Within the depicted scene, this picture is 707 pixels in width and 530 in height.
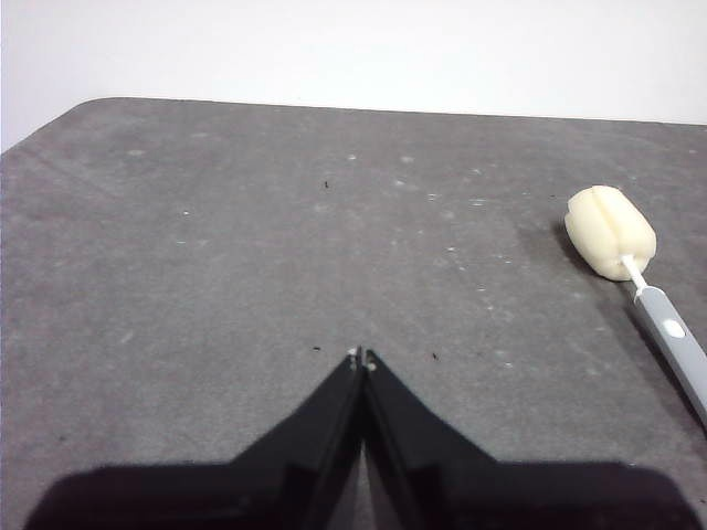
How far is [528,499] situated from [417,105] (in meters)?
0.722

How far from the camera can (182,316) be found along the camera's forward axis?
31.9 centimetres

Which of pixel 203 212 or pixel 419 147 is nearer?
pixel 203 212

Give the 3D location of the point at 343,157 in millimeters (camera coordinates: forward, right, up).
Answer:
(565, -21, 122)

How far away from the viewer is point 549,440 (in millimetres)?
256

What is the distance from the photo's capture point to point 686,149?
676mm

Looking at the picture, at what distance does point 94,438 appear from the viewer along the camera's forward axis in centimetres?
24.1

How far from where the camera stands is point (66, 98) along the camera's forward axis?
0.688m

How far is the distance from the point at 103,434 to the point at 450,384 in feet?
0.591

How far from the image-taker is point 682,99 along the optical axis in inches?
29.52

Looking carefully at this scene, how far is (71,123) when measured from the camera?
610mm

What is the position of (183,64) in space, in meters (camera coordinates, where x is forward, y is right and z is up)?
(0.675, -0.238, 0.270)

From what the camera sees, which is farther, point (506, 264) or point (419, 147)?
point (419, 147)

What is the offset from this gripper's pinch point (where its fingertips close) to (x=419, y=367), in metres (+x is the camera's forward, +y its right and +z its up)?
(0.171, 0.033, -0.030)

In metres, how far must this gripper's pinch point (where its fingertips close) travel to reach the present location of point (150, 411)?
0.178

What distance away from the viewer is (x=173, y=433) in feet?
0.809

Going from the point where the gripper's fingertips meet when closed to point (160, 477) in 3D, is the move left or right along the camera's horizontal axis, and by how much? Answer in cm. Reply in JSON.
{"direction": "left", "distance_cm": 2.3}

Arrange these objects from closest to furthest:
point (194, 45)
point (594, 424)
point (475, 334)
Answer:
point (594, 424) < point (475, 334) < point (194, 45)

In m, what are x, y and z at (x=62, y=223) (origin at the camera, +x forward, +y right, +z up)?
(0.404, -0.240, 0.034)

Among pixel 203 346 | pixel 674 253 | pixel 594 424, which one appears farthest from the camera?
pixel 674 253

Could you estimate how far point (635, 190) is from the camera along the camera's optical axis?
0.552m

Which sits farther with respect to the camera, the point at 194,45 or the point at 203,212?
the point at 194,45

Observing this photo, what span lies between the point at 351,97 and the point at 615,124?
0.390 metres

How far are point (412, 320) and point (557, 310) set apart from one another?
0.104 meters

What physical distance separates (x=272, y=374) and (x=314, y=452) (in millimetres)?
206

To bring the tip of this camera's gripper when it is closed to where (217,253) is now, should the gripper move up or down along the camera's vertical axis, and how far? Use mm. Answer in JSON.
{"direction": "up", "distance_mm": 39}

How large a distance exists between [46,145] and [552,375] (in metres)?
0.549
